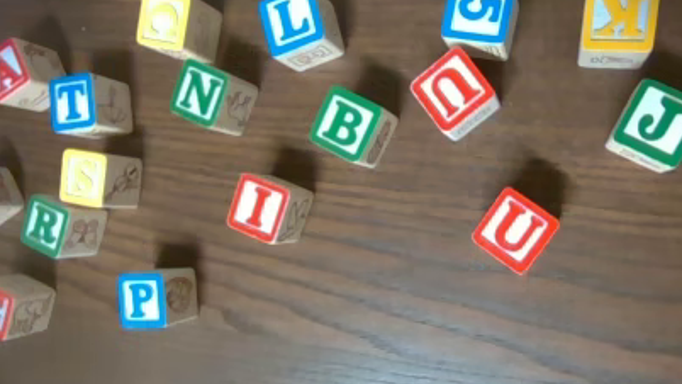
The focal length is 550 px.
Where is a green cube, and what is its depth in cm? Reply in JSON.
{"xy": [657, 128], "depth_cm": 23.5}
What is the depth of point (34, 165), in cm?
35.5
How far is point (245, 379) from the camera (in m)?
0.33
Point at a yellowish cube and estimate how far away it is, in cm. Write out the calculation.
Position in the image: (623, 0)
Edges: (584, 20), (654, 27)
Apparent size = √((654 - 584)² + (27 - 20)²) = 70 px
Physical size ≈ 3.0 cm
Distance = focal length × physical size / apparent size = 550 × 3.0 / 70 = 23.6 cm
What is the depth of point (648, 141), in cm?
23.6
